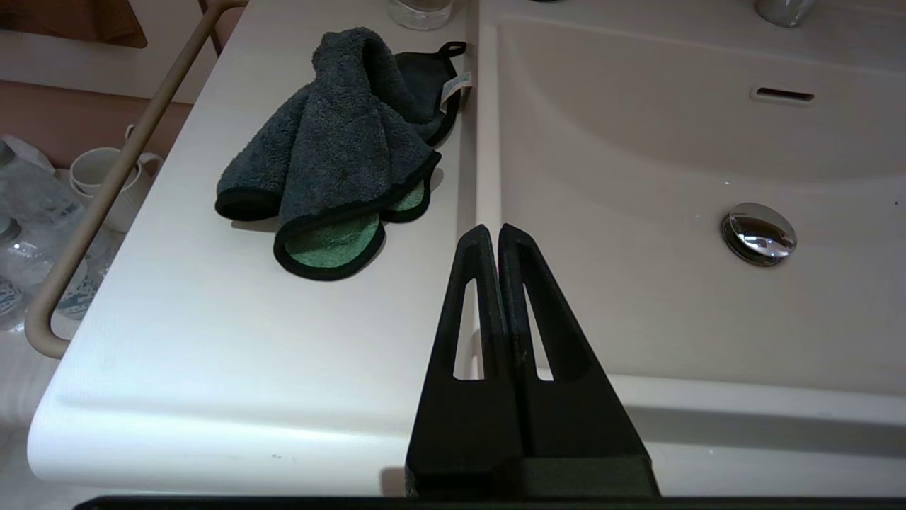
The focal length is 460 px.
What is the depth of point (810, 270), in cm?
41.0
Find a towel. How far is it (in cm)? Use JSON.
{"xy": [331, 168], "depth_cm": 29.8}
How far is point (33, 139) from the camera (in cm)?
71.4
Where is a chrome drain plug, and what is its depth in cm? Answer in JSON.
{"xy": [759, 236], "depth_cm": 42.5}
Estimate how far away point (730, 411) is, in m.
0.226
